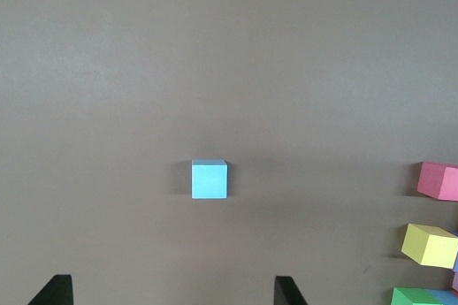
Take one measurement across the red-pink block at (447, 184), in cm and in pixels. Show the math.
Actual size ≈ 6.4 cm
Endpoints: (445, 200), (450, 165)
Size in pixels = √((450 - 445)² + (200 - 165)²) = 35 px
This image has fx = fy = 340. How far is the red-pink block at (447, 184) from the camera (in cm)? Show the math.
Depth = focal length × actual size / size in pixels = 340 × 6.4 / 35 = 62.2 cm
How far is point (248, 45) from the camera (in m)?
0.61
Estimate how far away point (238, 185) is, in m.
0.66
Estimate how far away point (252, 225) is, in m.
0.67
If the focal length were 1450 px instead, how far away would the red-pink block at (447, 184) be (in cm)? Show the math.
Depth = focal length × actual size / size in pixels = 1450 × 6.4 / 35 = 265.1 cm
